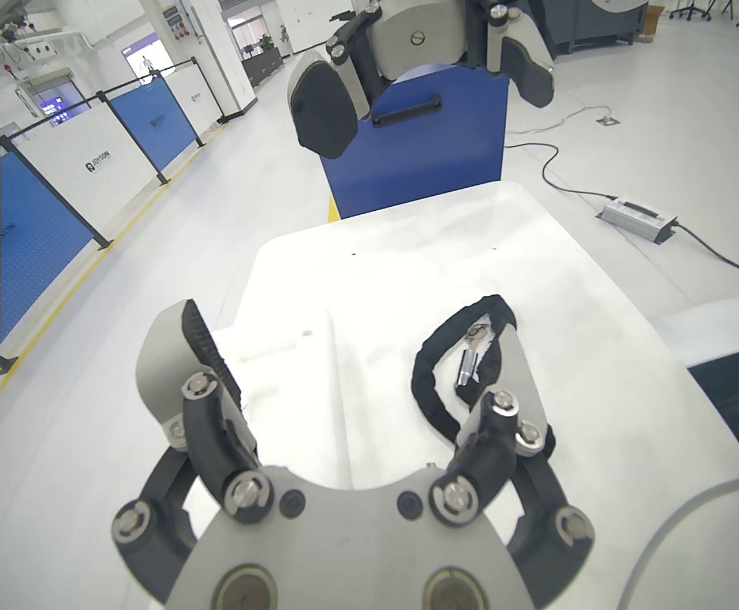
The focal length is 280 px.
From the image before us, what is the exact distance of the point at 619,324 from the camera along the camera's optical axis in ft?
1.043

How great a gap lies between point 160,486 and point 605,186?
2.045m

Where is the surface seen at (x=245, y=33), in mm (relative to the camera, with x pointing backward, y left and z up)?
(-5561, 2340, 5999)

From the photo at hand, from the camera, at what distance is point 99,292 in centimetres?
215.1

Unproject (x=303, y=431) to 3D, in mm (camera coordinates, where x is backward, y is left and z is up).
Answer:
(-306, 56, -136)

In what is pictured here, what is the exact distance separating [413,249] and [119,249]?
3.244m

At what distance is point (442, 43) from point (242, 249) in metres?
1.975

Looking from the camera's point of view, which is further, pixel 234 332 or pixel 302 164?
pixel 302 164

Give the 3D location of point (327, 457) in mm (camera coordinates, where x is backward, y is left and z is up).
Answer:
(-277, 26, -150)

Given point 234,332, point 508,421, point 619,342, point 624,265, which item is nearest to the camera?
point 508,421

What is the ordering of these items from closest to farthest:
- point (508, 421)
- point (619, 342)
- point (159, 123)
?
point (508, 421) → point (619, 342) → point (159, 123)

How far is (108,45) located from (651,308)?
25.576 ft

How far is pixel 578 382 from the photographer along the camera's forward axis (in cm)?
29.2

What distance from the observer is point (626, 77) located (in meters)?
2.237

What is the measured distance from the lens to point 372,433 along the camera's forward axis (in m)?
0.318

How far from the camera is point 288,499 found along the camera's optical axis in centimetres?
5.9

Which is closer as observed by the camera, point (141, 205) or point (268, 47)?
point (141, 205)

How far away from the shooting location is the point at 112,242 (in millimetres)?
2808

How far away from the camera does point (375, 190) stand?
0.664m

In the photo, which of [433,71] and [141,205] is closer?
[433,71]

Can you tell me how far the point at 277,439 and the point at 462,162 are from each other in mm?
655

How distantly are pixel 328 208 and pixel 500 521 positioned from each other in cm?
199.4

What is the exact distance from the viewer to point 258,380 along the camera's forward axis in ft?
1.229
